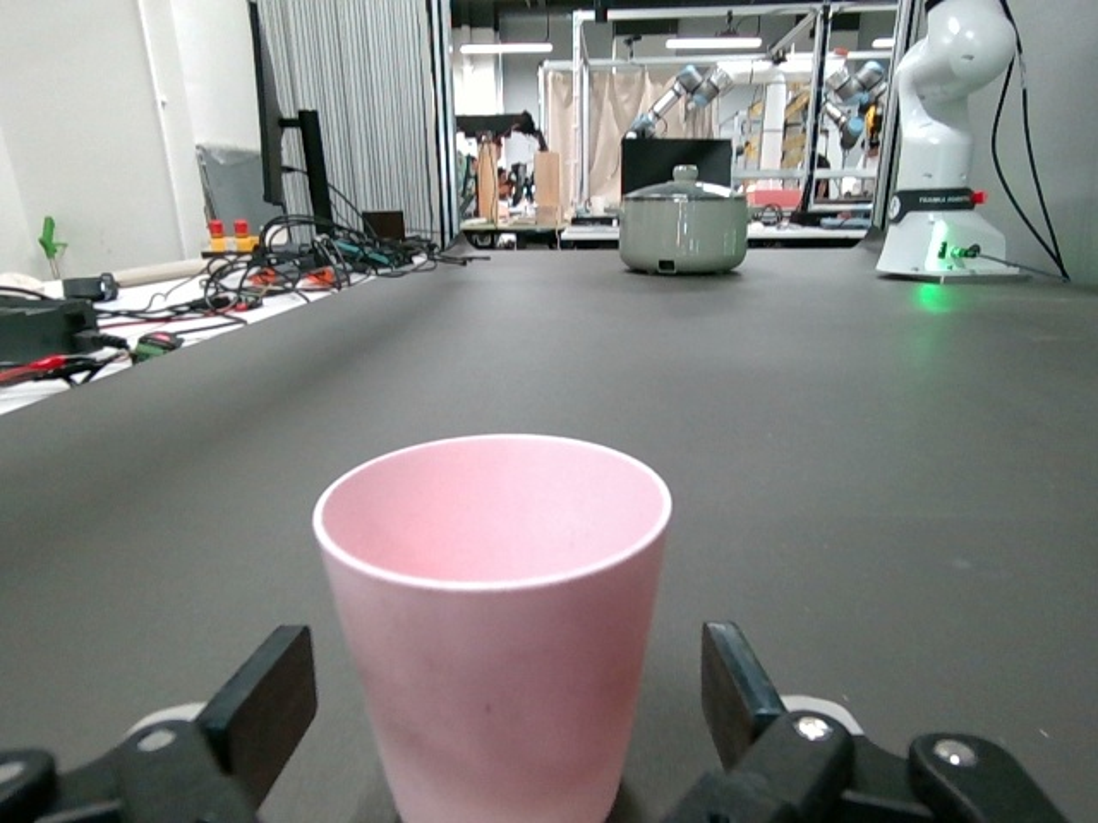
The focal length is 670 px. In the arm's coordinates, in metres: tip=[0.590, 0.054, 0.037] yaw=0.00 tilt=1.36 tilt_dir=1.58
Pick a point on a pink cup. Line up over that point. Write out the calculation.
Pink cup: pixel (493, 561)
Going straight down, the gripper lands at: (519, 774)
Error right in the picture ≈ -0.006 m
Error up in the picture ≈ 0.024 m
Picture right, in the arm's axes = (cos(yaw), sin(yaw)) = (cos(0.00), sin(0.00)) = (1.000, 0.000)
Picture up, in the arm's axes = (-sin(yaw), cos(yaw)) = (0.000, 1.000)
Move = error right × picture right + error up × picture up = -0.006 × (1.000, 0.000) + 0.024 × (0.000, 1.000) = (-0.006, 0.024) m
New position = tip + move = (0.590, 0.054) + (-0.006, 0.024) = (0.584, 0.078) m
Length of the move = √((-0.006)² + 0.024²) = 0.025 m
Lined up before the move (within 0.02 m)? 0.025 ≥ 0.02, so no
